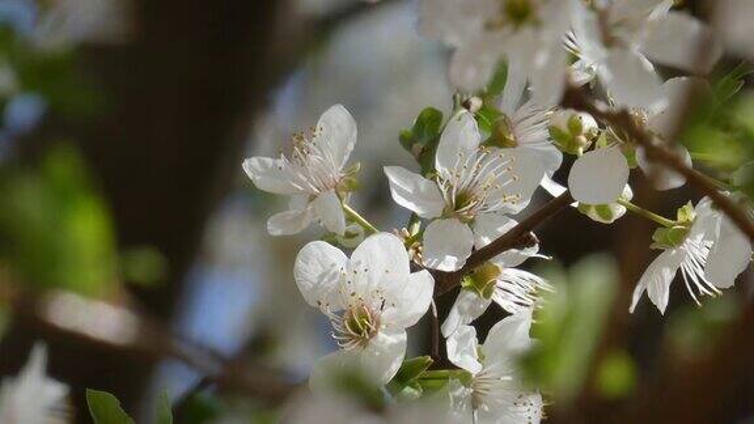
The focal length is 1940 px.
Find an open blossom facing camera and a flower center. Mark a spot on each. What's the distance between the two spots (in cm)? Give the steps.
Open blossom facing camera: pixel (464, 190), depth ≈ 29.5 cm
Flower center: pixel (478, 183), depth ≈ 29.7 cm
Gap across the image ≈ 0.3 cm
Depth gap = 29.7 − 29.5 = 0.2 cm
Straight-line distance = √(gap across the image² + depth gap²) = √(0.3² + 0.2²) = 0.4 cm
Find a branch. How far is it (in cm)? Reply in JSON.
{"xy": [503, 244], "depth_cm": 28.3}
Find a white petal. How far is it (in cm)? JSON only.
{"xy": [681, 42], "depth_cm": 24.4}
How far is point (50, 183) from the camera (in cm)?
21.0
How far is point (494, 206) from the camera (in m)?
0.30
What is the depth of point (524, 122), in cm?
29.4
